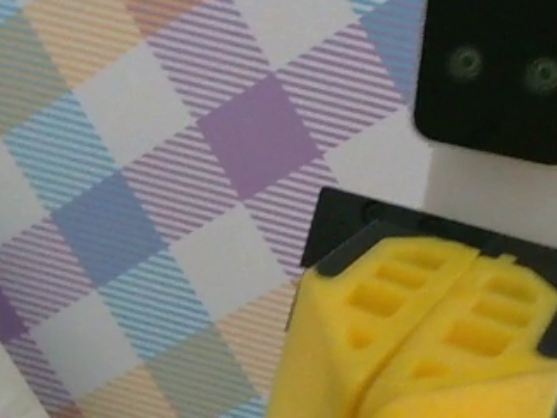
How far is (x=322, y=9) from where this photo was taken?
628 millimetres

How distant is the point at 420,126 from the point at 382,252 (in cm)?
4.3

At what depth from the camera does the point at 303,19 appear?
0.631 meters

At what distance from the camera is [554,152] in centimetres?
15.7

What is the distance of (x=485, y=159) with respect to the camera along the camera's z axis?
16.8 cm

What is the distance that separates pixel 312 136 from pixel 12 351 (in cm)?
38.2

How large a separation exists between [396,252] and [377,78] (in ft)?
1.665

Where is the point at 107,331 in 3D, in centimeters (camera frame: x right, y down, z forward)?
(-17.5, 12.5, 68.5)

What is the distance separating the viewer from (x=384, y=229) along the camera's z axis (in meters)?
0.154

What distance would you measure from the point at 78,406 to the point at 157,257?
18.5 cm

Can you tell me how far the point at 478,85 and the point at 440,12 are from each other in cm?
1.9

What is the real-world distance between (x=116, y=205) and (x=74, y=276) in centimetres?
8.6

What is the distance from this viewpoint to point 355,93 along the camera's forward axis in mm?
634

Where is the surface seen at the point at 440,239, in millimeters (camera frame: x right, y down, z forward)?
(36, 7, 151)

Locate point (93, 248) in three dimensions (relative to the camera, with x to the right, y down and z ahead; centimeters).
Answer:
(-18.5, 4.0, 67.7)

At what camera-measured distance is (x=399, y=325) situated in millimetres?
115

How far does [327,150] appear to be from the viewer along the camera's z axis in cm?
64.2

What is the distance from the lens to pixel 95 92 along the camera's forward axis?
659 millimetres

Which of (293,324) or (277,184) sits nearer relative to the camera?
(293,324)

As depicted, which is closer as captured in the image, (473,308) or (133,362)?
(473,308)

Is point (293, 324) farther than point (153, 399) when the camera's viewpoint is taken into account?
No
